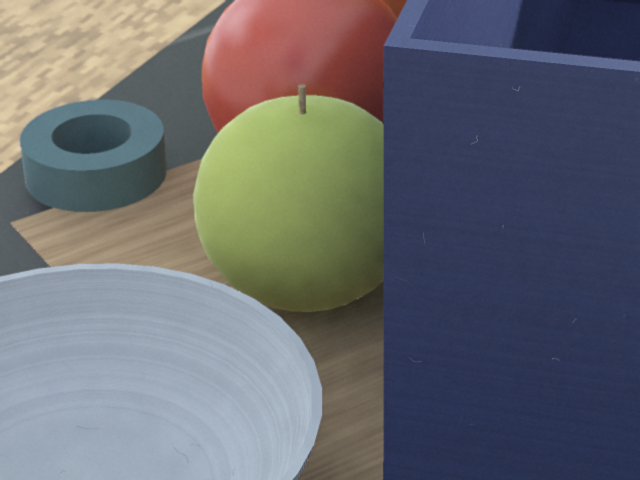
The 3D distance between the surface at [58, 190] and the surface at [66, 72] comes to 220.6 centimeters.
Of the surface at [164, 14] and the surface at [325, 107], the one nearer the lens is the surface at [325, 107].
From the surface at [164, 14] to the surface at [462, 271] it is 262.9 centimeters.
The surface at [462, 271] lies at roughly 41.6 centimeters from the camera.
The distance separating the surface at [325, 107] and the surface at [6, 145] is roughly 210.0 centimeters.
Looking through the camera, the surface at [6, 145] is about 260.5 centimeters away.
